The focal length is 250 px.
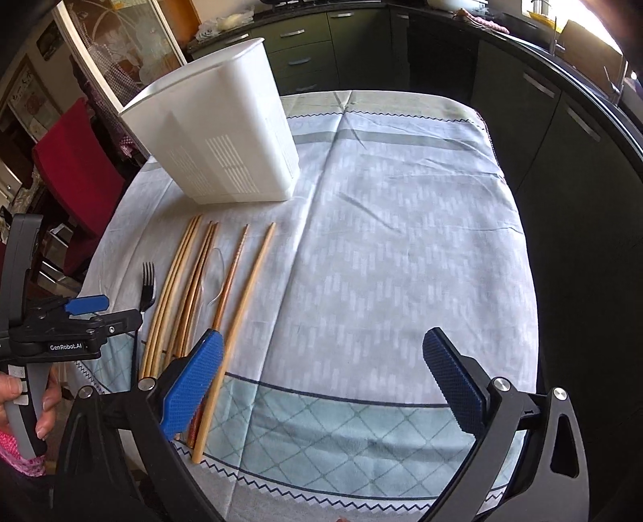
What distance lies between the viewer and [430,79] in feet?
3.02

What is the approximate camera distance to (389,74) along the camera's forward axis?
134.1 cm

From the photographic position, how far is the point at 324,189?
0.25 meters

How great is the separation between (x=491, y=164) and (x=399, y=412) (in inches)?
11.08

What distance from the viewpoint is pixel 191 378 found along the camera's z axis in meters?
0.08

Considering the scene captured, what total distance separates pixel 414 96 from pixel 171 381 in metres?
0.45

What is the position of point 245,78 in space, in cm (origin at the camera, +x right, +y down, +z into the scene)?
(-5.0, -12.6, 12.7)

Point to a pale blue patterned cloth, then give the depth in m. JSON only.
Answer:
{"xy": [402, 241], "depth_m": 0.207}

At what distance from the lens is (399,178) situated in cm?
23.7

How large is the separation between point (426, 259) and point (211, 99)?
0.693ft

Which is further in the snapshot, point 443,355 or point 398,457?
point 398,457

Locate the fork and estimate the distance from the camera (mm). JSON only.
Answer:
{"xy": [148, 289], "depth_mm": 236}

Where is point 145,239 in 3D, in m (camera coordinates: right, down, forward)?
(-0.239, -0.035, 0.278)

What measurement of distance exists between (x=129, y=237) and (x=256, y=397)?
303 millimetres

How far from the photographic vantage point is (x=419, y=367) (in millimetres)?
162

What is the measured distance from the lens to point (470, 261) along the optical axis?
18.7 cm

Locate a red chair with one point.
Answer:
[80,169]

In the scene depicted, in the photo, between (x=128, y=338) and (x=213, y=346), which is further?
(x=128, y=338)

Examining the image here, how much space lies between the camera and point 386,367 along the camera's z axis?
16.7 centimetres

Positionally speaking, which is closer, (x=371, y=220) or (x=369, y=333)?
(x=369, y=333)
